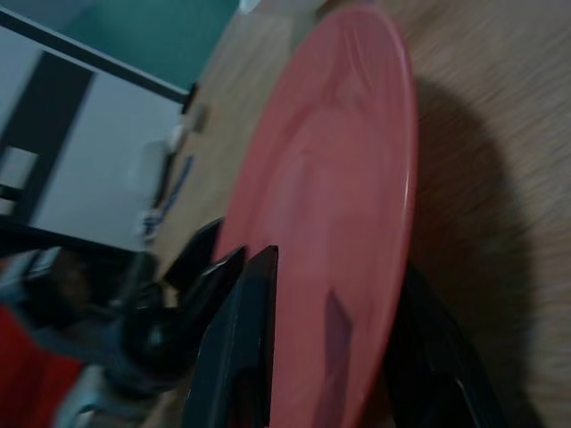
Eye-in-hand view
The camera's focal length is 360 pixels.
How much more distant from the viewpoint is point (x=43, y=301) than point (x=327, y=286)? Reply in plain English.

Behind point (x=327, y=286), at a greater camera distance, sits point (x=43, y=301), by 83 millimetres.

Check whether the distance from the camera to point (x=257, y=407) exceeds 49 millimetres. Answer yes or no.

Yes

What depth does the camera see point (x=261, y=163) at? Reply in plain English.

Point (x=261, y=163) sits 248 millimetres from the camera.

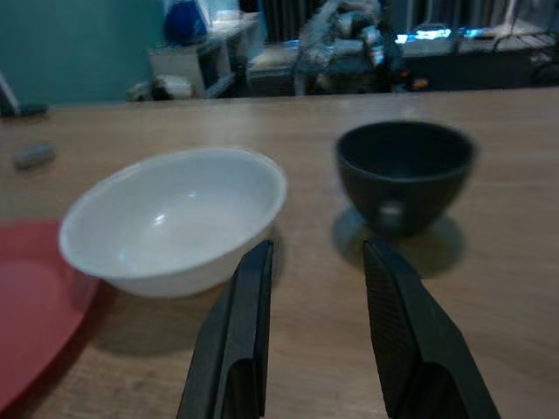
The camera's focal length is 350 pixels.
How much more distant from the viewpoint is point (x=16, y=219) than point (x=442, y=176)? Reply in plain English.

Behind point (x=442, y=176), at a greater camera distance, sits point (x=16, y=219), by 134 millimetres.

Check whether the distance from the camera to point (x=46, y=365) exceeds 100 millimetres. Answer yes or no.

Yes

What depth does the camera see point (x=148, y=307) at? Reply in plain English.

Point (x=148, y=307) sits 241 millimetres from the camera.

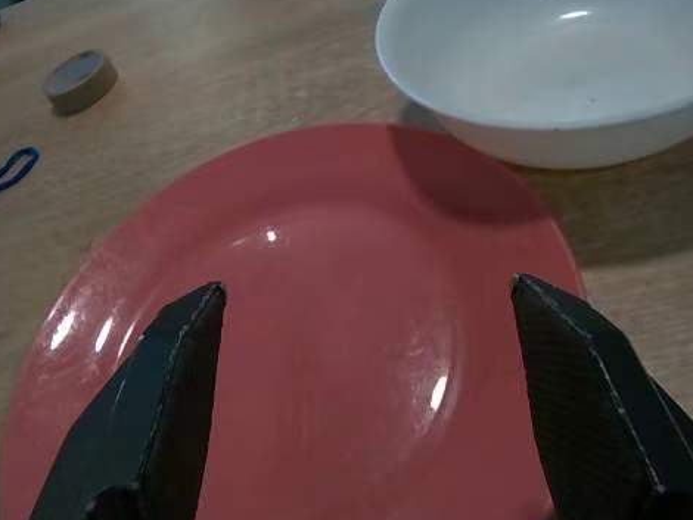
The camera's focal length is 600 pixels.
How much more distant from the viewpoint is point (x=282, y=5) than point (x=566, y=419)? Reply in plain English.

Behind point (x=566, y=419), at a greater camera distance, sits point (x=282, y=5), by 323 millimetres.

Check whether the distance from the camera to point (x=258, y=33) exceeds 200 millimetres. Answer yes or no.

Yes

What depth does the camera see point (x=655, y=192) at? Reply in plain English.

Point (x=655, y=192) sits 223 millimetres from the camera.

